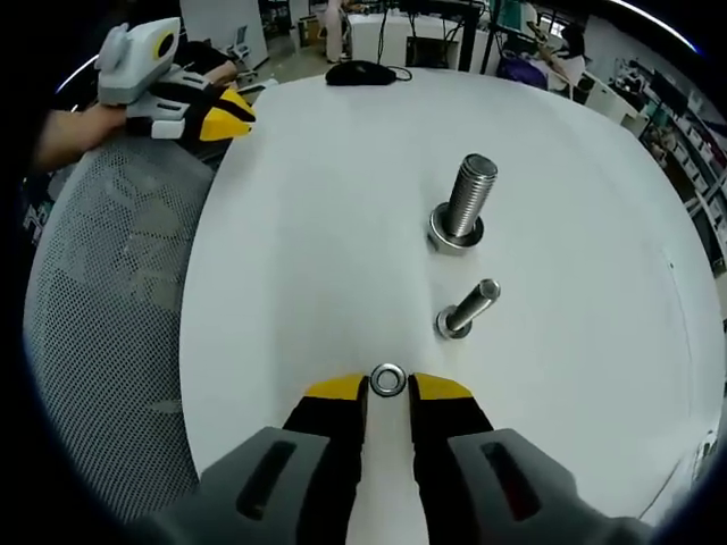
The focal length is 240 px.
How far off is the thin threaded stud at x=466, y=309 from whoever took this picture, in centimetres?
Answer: 10.4 cm.
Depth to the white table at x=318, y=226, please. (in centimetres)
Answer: 16.9 cm.
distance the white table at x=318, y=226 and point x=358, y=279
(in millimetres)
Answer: 53 mm.
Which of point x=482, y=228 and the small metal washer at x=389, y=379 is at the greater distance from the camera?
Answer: Point x=482, y=228.
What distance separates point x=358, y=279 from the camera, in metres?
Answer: 0.151 m.
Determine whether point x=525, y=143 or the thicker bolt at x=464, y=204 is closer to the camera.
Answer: The thicker bolt at x=464, y=204.
